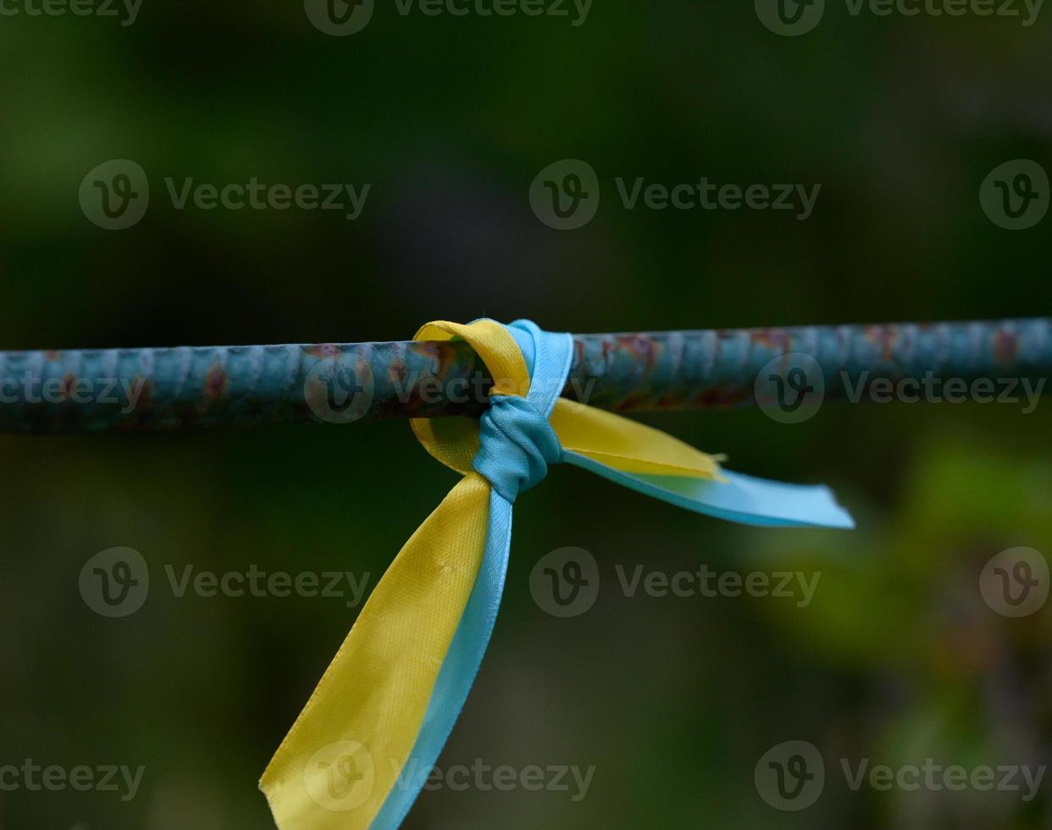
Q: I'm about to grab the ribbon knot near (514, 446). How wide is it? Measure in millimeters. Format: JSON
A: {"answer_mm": 15}
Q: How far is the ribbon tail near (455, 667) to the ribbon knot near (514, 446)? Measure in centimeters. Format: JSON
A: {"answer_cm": 4.2}
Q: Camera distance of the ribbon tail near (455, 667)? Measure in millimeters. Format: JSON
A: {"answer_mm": 308}
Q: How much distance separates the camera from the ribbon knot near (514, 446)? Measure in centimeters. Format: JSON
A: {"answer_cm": 31.3}
